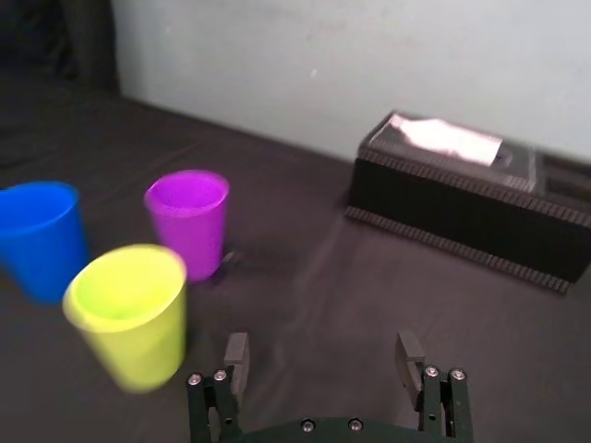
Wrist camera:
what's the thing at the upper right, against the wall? a black tissue box
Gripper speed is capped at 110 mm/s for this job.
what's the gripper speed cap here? The gripper speed cap is 110 mm/s.
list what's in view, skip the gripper blue, yellow-green and purple cups, black tissue box, dark cloth, pale wall
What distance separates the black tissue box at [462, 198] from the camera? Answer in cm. 35.5cm
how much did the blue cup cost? Can't tell the price of the blue cup from a photo.
